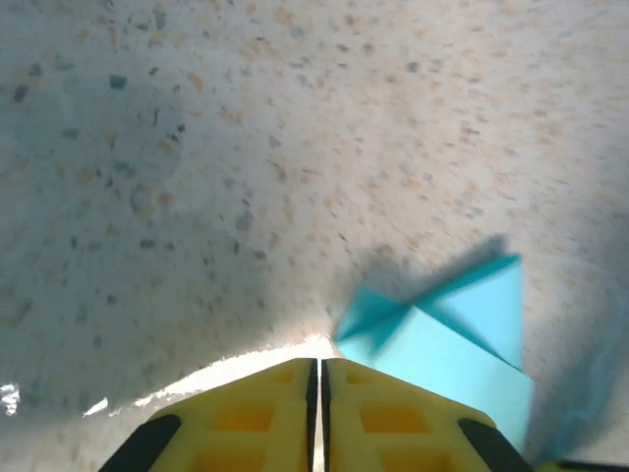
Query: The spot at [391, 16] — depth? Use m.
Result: 0.098 m
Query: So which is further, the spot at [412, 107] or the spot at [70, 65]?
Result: The spot at [412, 107]
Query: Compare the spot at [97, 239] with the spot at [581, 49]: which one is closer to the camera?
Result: The spot at [97, 239]
